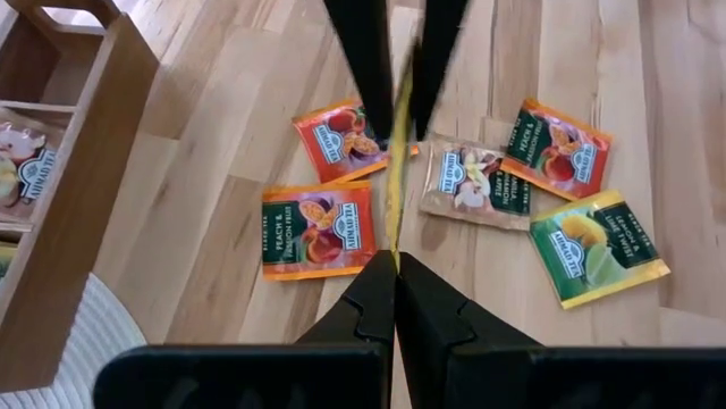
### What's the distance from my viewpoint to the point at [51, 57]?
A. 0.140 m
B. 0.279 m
B

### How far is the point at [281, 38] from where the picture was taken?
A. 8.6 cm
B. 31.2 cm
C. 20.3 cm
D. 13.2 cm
B

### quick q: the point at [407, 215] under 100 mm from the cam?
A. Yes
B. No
B

